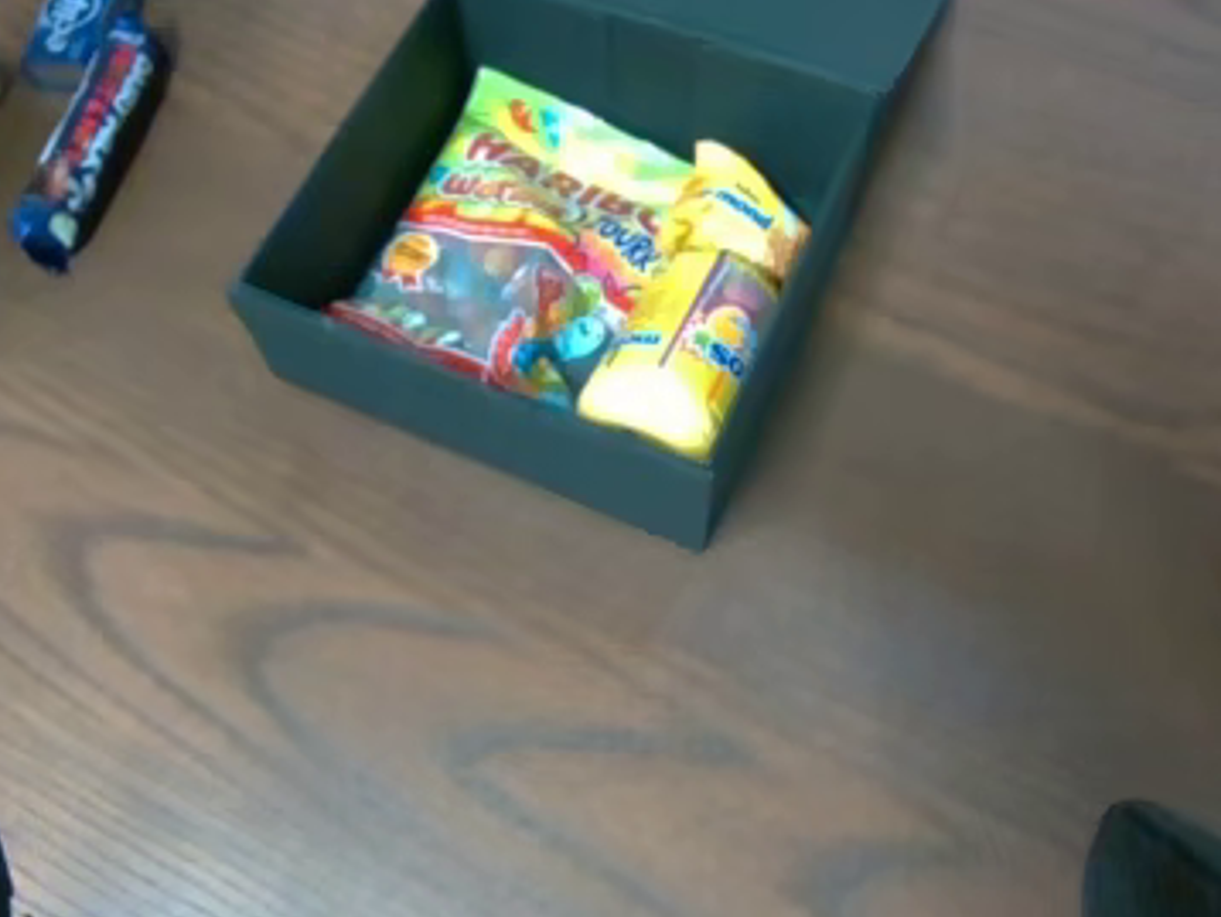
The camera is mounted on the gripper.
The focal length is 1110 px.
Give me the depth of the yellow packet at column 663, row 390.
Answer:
Roughly 40.8 cm.
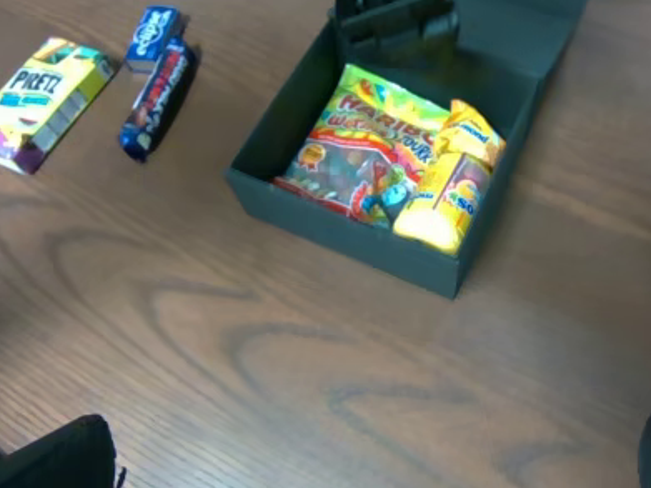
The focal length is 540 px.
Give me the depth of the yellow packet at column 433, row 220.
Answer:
Roughly 41.1 cm.
